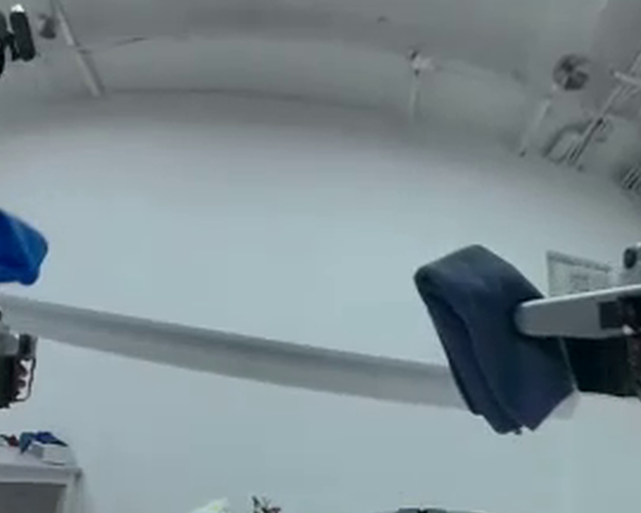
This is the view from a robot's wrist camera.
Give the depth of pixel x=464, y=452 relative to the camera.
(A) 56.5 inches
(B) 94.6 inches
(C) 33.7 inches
A
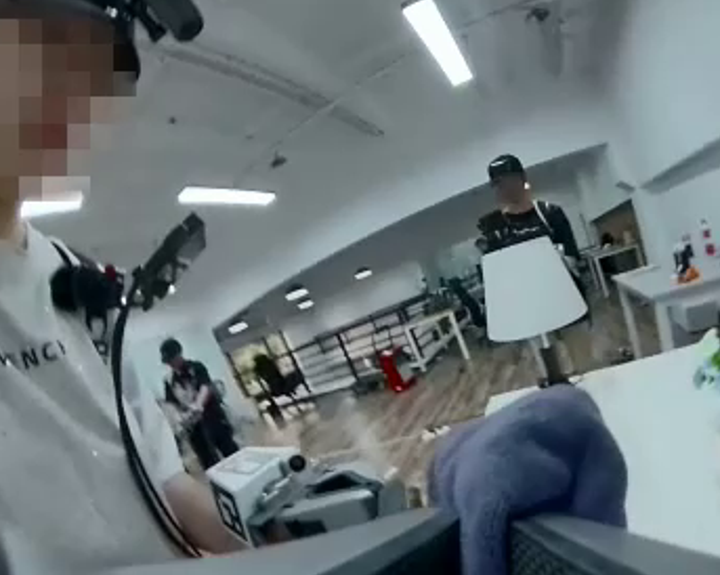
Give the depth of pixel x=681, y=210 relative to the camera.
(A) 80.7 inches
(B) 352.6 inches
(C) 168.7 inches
A
